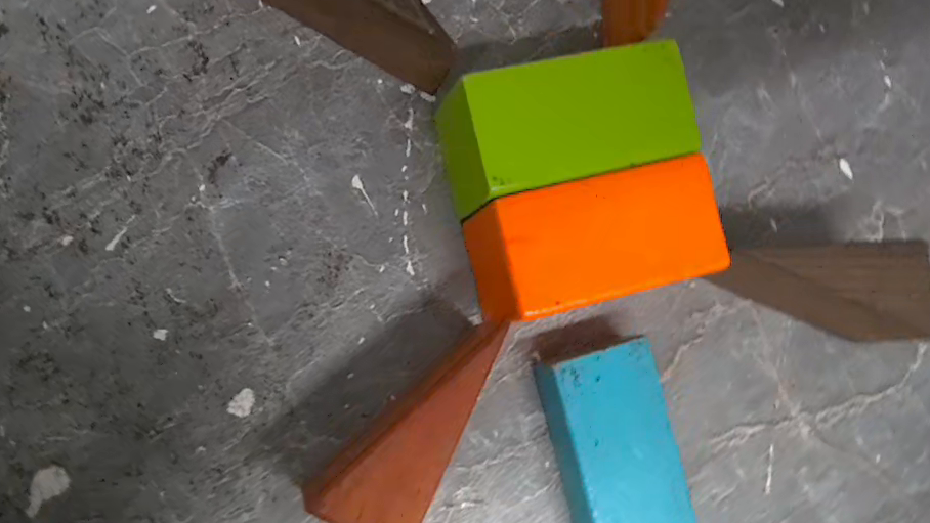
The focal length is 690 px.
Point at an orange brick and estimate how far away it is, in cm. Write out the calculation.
Pixel: (585, 243)
Edges: (581, 180), (610, 299)
Apparent span = sqrt((610 - 581)**2 + (299 - 180)**2) = 122 px
Physical span ~ 2.9 cm
Depth = focal length * physical span / apparent span = 690 * 2.9 / 122 = 16.4 cm
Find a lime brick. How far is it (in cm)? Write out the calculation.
Pixel: (564, 119)
Edges: (548, 60), (581, 178)
Apparent span = sqrt((581 - 548)**2 + (178 - 60)**2) = 123 px
Physical span ~ 2.9 cm
Depth = focal length * physical span / apparent span = 690 * 2.9 / 123 = 16.3 cm
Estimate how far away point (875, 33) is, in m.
0.227
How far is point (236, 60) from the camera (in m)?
0.190
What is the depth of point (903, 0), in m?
0.230
